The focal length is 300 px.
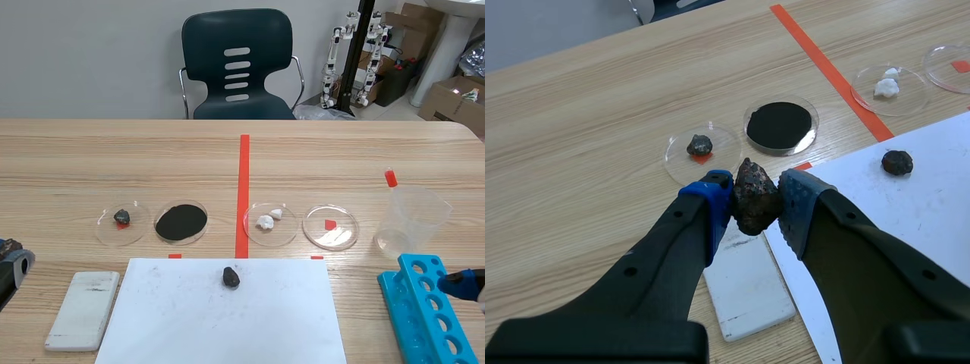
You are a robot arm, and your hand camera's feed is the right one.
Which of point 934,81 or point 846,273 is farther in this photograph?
point 934,81

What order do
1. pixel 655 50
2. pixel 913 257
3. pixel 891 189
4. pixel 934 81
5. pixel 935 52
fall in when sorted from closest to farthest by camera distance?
pixel 913 257 → pixel 891 189 → pixel 934 81 → pixel 935 52 → pixel 655 50

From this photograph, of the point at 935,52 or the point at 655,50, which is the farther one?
the point at 655,50

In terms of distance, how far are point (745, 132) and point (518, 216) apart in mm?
275

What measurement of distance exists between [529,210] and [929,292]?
381 mm

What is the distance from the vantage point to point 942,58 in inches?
15.04

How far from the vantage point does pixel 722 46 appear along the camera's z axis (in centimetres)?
45.5

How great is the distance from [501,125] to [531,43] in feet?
2.088

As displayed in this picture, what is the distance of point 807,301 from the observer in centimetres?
24.8

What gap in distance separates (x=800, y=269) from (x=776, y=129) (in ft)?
0.536

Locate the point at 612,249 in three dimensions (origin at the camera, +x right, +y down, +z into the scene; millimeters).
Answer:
(-117, 62, 295)

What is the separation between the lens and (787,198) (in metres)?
0.132

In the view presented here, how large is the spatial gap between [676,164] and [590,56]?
28.6 centimetres

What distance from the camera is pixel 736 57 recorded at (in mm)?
436

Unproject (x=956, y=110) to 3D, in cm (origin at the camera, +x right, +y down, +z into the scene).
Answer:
(25.7, -8.8, 33.6)

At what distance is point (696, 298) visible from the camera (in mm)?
261

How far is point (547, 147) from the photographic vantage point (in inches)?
15.13

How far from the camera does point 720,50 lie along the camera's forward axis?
1.475ft

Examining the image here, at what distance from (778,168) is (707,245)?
21.7cm

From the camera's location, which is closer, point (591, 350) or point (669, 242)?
point (591, 350)

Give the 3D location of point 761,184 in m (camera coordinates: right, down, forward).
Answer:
(0.014, -0.001, 0.133)

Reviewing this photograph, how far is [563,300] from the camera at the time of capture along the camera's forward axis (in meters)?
0.273

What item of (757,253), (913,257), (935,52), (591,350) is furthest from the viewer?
(935,52)
